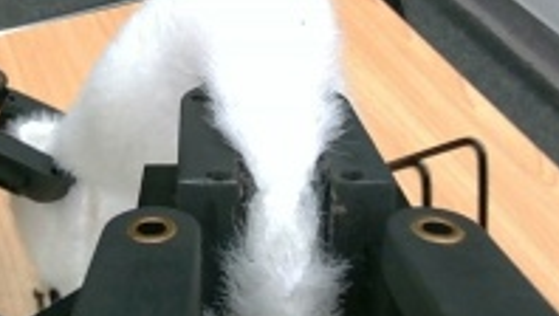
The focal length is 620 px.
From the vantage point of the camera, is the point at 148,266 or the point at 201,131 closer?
the point at 148,266

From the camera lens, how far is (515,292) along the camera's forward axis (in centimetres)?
6.5

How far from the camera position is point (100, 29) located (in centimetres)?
48.9

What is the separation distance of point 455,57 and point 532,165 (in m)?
1.112

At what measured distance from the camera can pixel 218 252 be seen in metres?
0.087

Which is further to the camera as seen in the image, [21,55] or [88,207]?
[21,55]

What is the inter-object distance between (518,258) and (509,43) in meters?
1.262

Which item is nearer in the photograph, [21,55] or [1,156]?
[1,156]

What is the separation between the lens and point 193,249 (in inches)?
2.67

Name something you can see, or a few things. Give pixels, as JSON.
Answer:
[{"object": "cloth", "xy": [232, 21]}]

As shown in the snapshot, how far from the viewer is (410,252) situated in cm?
7.1

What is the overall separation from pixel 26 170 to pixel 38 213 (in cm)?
3.6

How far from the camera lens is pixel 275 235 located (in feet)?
0.280

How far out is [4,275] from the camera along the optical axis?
34.8cm

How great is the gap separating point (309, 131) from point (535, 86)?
1.530 meters

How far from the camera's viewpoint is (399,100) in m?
0.495

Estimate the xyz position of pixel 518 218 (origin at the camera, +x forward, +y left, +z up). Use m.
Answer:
(0.441, -0.159, -0.039)

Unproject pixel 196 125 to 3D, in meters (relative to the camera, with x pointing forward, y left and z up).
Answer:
(0.101, 0.014, 0.005)
